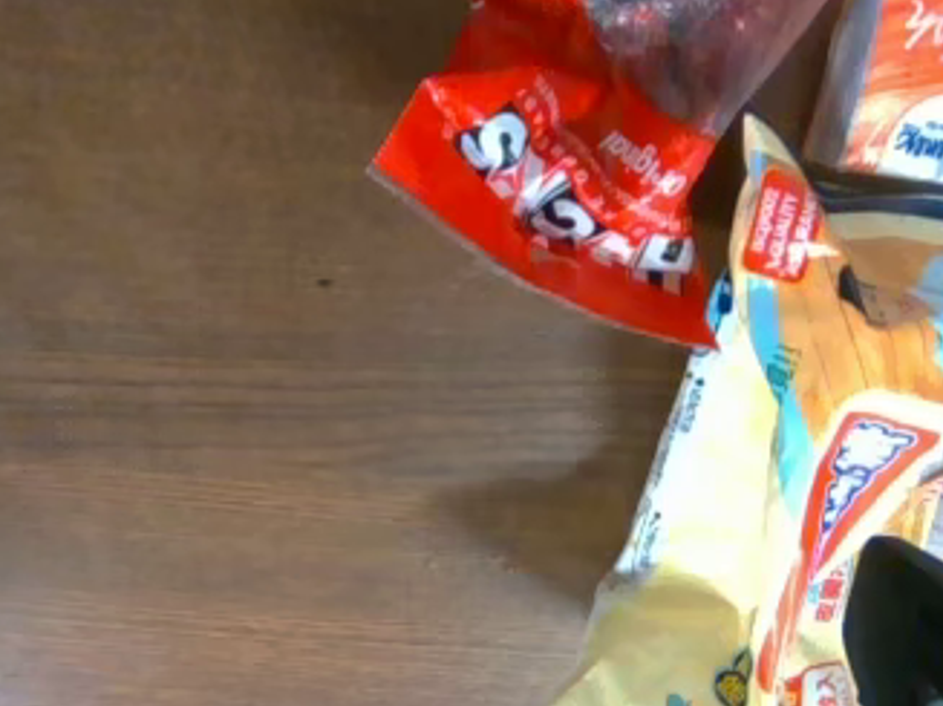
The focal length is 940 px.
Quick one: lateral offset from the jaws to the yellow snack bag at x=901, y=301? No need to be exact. right by 5 inches
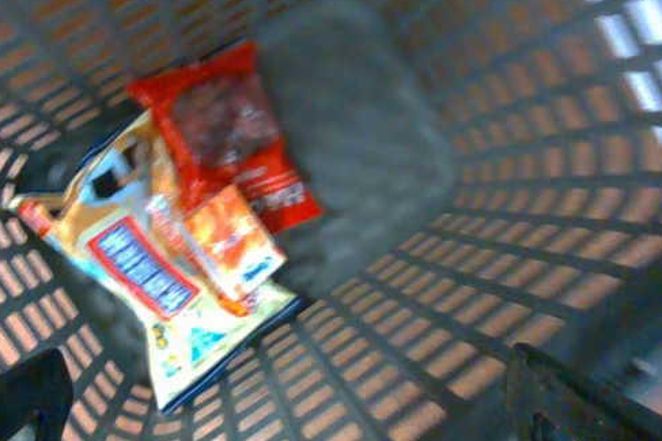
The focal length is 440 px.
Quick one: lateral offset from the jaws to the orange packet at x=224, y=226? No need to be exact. left by 2 inches
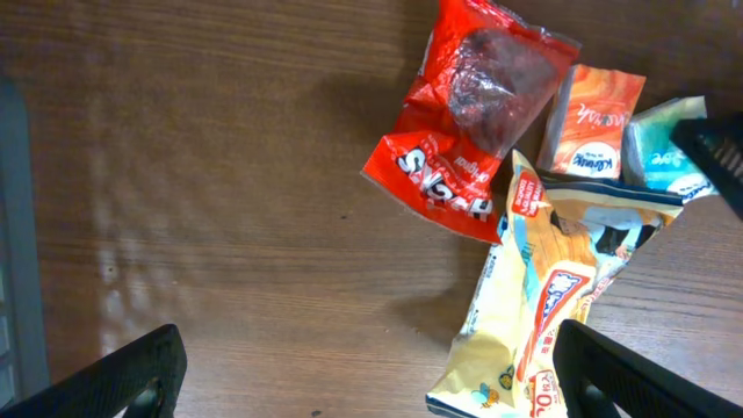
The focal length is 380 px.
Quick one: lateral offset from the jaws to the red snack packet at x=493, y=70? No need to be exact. right by 3 inches
